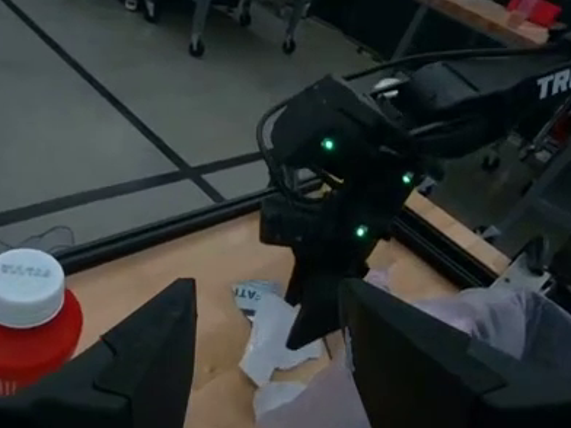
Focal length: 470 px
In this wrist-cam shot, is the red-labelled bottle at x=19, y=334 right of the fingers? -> no
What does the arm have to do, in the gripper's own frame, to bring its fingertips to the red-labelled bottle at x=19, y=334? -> 11.9 cm left, 8.2 cm down, 11.0 cm forward
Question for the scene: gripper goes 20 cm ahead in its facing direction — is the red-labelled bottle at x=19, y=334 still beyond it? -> no
